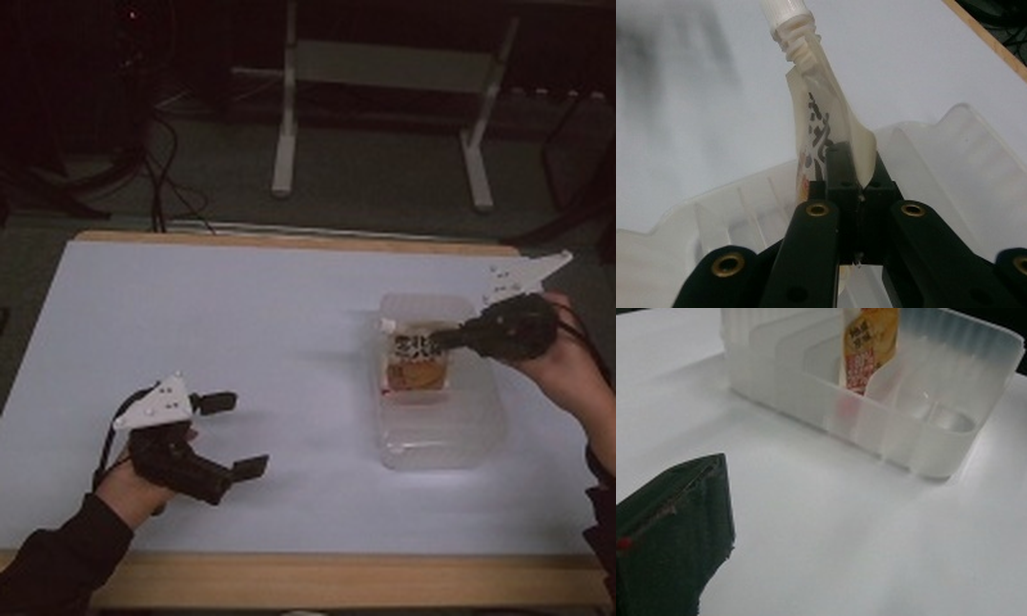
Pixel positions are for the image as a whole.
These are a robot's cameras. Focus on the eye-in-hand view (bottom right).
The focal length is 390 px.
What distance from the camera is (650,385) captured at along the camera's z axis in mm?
350

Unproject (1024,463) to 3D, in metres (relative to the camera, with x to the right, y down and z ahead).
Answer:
(0.184, 0.001, 0.326)

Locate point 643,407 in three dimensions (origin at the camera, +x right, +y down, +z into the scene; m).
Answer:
(-0.136, -0.042, 0.323)

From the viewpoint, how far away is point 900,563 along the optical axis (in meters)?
0.227

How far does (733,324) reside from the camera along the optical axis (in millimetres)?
336

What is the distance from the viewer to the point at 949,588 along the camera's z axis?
0.216m

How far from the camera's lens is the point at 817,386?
29.1cm

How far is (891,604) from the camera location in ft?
0.673

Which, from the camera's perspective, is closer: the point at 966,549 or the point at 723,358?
the point at 966,549

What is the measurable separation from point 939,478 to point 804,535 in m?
0.121

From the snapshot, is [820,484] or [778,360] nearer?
[820,484]

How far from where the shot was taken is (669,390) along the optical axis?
1.140 ft

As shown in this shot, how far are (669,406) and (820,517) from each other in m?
0.164

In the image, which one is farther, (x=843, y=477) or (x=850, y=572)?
(x=843, y=477)

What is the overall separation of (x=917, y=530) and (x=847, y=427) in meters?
0.098

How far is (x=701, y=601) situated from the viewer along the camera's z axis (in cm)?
19.9

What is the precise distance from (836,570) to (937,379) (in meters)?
0.235
